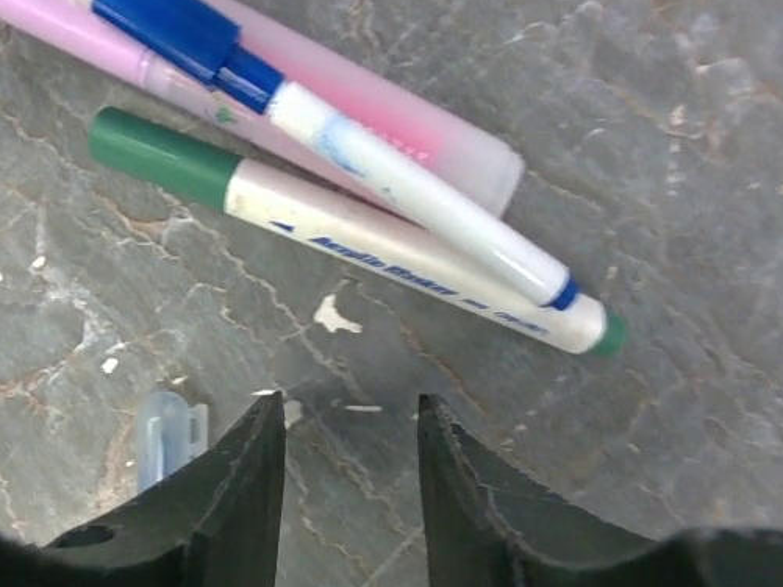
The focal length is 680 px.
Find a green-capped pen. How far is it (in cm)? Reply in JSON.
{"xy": [404, 252], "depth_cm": 13.9}
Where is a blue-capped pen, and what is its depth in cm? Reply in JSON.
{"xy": [325, 124], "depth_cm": 12.5}
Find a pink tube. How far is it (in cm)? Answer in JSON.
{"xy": [427, 142], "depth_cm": 13.7}
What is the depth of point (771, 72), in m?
0.155
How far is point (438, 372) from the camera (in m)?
0.158
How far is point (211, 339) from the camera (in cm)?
15.4
